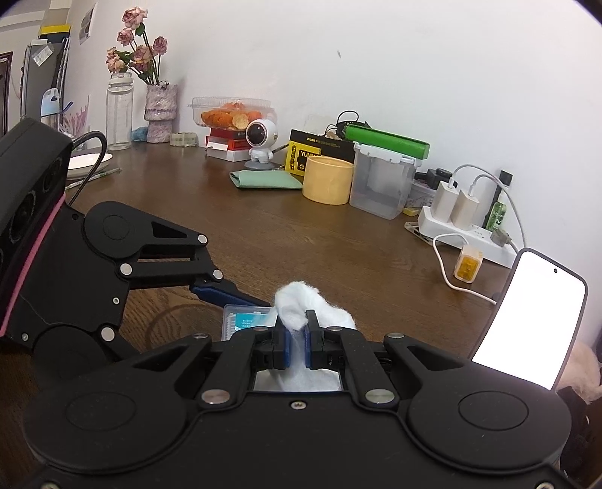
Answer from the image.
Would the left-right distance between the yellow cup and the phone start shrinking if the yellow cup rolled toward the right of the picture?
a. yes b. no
a
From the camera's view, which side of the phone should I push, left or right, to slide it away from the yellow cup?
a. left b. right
a
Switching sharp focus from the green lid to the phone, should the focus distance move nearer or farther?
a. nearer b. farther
a
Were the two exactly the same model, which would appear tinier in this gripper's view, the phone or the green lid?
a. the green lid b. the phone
a
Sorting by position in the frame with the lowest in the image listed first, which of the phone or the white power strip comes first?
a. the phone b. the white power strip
a
